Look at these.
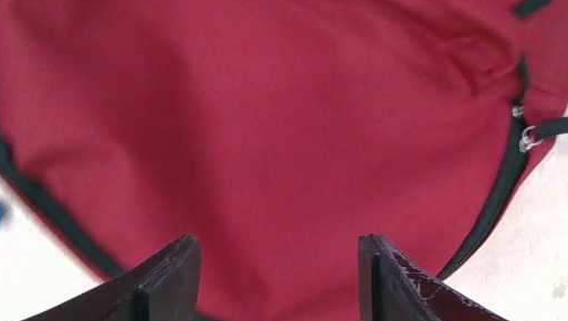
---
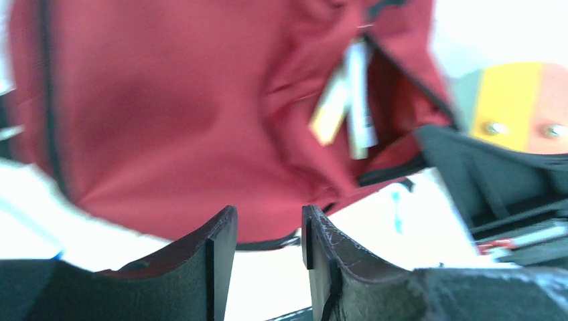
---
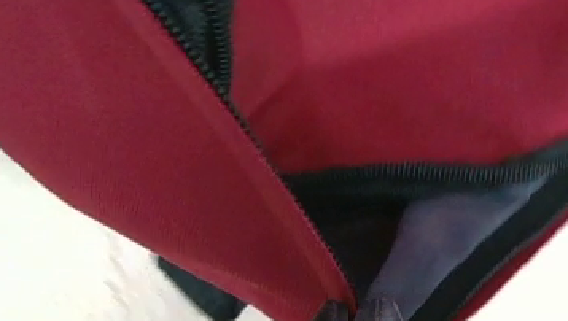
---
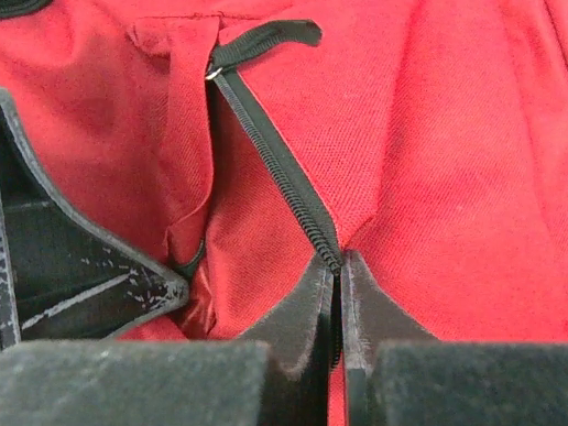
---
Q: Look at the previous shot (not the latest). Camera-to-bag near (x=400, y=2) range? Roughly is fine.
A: Estimated at 25cm.
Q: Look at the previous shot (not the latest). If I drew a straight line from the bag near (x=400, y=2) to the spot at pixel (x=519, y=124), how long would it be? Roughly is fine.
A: Estimated: 6cm.
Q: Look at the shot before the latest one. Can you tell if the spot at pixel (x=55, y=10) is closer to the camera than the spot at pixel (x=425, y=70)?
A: Yep
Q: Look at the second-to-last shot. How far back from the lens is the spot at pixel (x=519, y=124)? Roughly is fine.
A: Approximately 25cm.
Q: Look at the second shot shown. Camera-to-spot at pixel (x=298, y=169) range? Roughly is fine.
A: 27cm, roughly.
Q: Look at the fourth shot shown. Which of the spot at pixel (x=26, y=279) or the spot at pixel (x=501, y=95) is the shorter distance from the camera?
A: The spot at pixel (x=26, y=279).
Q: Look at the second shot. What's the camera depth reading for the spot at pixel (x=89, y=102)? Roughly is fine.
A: Roughly 16cm.
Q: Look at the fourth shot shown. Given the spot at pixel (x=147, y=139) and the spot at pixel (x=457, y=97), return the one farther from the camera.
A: My answer is the spot at pixel (x=147, y=139).
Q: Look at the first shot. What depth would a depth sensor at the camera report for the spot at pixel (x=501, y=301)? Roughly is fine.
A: Estimated at 36cm.
